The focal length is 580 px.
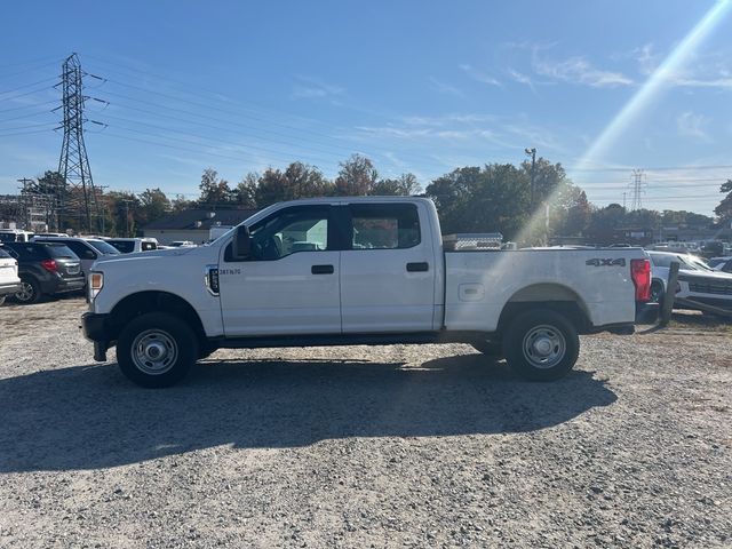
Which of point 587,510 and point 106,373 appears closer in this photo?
point 587,510

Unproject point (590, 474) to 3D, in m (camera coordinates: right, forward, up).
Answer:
(1.65, 4.30, -1.47)

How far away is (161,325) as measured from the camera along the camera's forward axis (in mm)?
6570

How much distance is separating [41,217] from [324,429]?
3196 inches

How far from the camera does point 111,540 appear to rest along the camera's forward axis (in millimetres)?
3410

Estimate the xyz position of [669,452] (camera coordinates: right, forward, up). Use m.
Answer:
(2.45, 4.71, -1.44)

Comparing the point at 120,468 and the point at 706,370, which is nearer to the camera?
the point at 120,468

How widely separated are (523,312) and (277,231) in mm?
3036

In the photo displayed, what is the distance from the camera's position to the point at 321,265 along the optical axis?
21.7 feet

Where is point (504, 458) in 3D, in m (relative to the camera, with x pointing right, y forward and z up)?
(1.10, 4.61, -1.45)

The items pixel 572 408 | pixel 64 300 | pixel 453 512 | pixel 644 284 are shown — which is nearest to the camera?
pixel 453 512

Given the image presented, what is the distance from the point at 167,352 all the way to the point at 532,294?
4.29 meters

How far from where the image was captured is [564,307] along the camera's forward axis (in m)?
7.06

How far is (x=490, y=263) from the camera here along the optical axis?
6746 millimetres

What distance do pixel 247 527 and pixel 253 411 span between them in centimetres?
234

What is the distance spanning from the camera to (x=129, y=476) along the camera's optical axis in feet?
14.1

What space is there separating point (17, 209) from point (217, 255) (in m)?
77.8

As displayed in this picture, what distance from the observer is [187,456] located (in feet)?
15.3

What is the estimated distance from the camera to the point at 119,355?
6.54 m

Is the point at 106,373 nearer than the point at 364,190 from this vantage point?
Yes

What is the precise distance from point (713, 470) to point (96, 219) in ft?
254

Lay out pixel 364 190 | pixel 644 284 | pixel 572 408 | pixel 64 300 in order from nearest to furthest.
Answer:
pixel 572 408, pixel 644 284, pixel 64 300, pixel 364 190

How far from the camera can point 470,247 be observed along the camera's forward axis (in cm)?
687
